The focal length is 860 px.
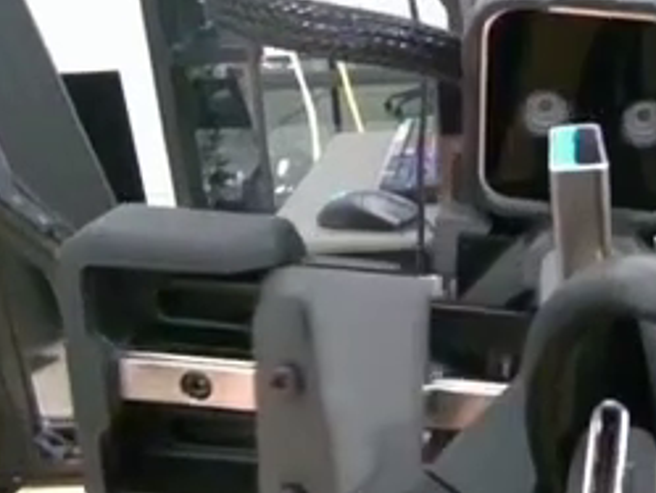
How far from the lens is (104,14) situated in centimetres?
354.2

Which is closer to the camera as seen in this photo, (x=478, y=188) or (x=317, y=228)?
(x=478, y=188)

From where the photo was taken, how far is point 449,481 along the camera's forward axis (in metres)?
0.072

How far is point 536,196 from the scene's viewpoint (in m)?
0.171

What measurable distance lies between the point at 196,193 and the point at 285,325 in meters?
3.752

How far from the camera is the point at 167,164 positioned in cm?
377.3

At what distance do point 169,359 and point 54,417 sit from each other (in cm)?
58.3

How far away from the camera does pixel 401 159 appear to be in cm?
118.2

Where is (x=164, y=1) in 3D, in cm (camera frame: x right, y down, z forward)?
(-61.9, -97.5, 366.2)

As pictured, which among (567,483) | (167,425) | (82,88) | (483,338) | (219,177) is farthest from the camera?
(219,177)

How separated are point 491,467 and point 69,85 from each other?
142.81 inches

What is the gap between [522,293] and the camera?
16.4 cm

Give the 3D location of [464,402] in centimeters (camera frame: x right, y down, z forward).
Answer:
(2.5, 2.8, 15.3)

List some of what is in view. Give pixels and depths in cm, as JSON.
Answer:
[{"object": "plug", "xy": [612, 473], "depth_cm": 7.2}]

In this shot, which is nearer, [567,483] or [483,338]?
[567,483]

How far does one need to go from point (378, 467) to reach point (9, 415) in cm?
59.7

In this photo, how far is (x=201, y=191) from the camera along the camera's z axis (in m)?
3.875

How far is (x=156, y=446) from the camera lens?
18.5cm
